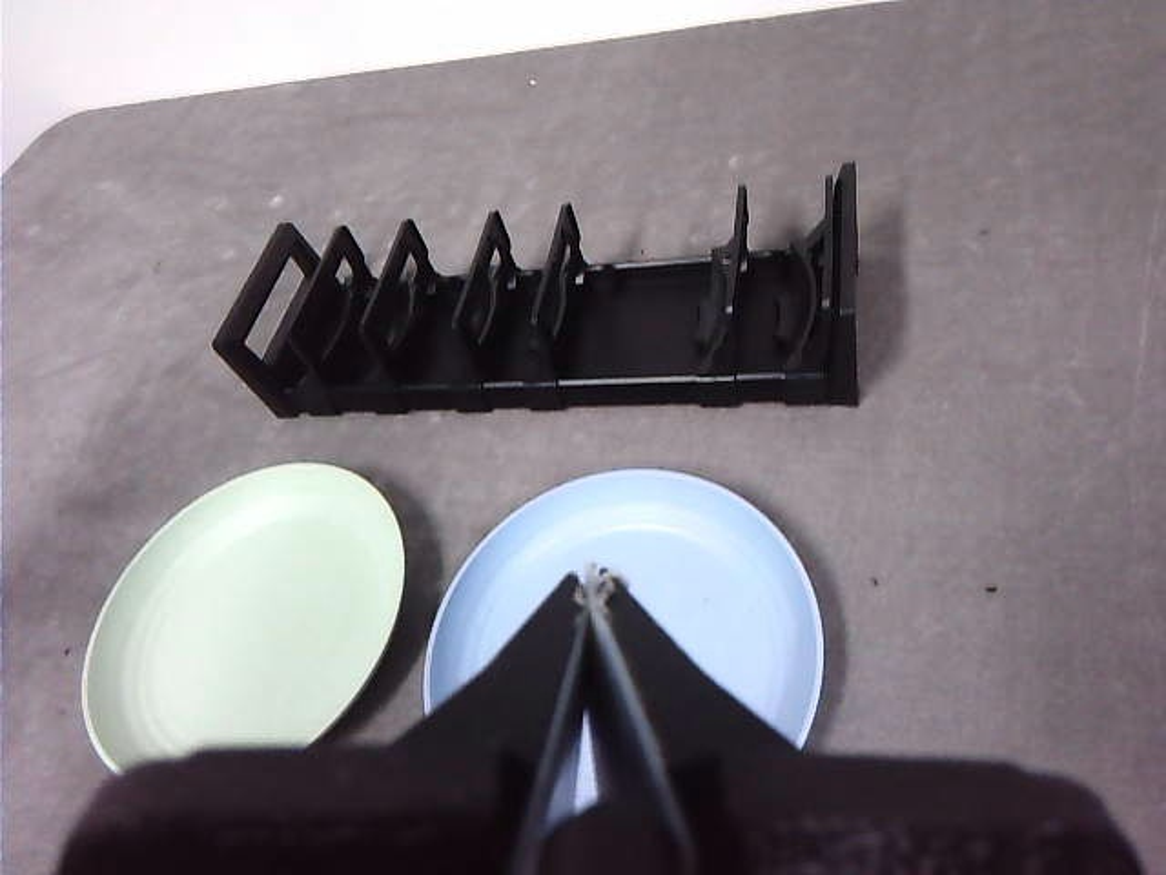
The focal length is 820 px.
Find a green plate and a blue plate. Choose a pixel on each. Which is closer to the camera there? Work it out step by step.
Green plate: at (245, 624), depth ≈ 49.9 cm
Blue plate: at (715, 573), depth ≈ 44.0 cm
Depths: 44.0 < 49.9
Answer: blue plate
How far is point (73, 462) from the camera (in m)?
0.627
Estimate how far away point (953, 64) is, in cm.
62.3
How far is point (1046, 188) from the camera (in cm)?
52.9
